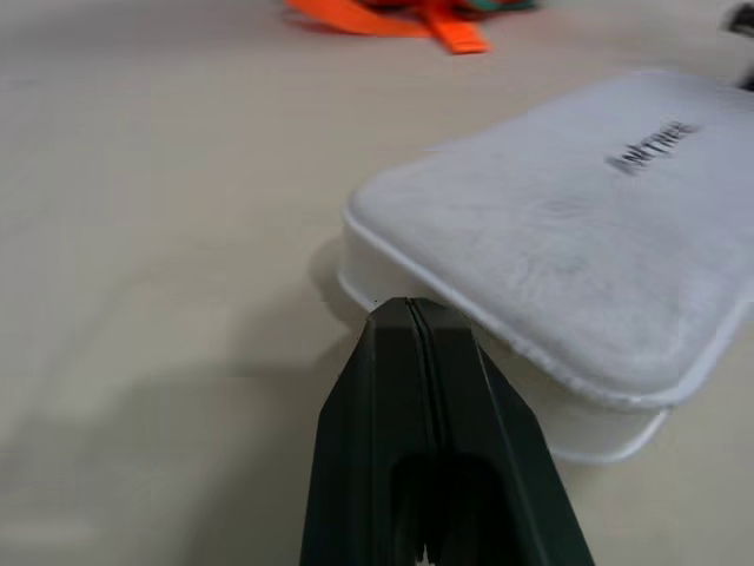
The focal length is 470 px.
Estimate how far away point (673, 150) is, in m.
0.146
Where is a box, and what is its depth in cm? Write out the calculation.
Location: (554, 236)
Endpoints: (446, 144), (737, 327)
Size in pixels = √((737 − 446)² + (327 − 144)²) = 344 px
Real size ≈ 8.3 cm
Depth = focal length × real size / size in pixels = 470 × 8.3 / 344 = 11.3 cm
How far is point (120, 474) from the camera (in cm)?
9.8
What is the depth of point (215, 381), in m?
0.113
